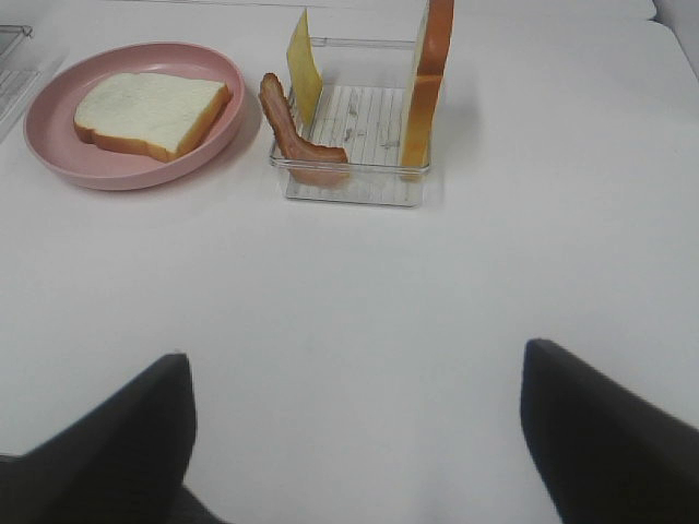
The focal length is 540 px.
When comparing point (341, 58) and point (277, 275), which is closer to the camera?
point (277, 275)

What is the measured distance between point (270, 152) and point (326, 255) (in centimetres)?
9.8

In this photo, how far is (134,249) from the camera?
445 mm

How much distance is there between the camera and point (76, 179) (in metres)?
0.471

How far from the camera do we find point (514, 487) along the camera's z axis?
322 mm

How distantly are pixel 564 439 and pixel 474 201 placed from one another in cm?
38.1

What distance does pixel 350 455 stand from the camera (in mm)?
336

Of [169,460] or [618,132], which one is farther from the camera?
[618,132]

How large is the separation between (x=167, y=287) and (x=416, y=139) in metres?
0.230

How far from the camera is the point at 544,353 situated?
0.109 m

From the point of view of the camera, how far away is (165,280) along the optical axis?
1.392 feet

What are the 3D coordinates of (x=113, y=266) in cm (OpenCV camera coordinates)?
(-18.7, 1.9, 43.4)

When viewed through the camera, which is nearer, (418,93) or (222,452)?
(222,452)

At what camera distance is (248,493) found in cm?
32.4

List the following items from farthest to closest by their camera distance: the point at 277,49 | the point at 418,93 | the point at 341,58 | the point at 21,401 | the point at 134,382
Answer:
the point at 277,49 → the point at 341,58 → the point at 418,93 → the point at 21,401 → the point at 134,382

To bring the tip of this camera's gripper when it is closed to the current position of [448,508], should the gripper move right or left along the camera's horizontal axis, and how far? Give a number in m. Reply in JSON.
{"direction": "right", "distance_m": 0.056}

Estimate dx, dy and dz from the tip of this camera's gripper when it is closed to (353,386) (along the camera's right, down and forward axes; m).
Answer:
(0.002, 0.065, 0.244)

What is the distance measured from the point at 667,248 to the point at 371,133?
0.272 metres

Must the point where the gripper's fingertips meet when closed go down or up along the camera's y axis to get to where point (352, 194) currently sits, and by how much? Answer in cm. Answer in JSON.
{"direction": "up", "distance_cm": 7.2}

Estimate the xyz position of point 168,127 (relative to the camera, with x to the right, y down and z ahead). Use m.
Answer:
(-0.165, -0.105, 0.501)

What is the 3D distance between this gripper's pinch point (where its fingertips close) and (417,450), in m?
0.240

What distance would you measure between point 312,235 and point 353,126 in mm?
145

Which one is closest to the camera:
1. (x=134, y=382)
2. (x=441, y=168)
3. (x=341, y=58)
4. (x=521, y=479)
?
(x=134, y=382)

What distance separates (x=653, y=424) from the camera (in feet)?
0.272

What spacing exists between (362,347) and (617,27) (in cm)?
51.0

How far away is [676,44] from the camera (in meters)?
0.615

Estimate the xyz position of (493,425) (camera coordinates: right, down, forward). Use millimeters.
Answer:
(90, 115, 345)
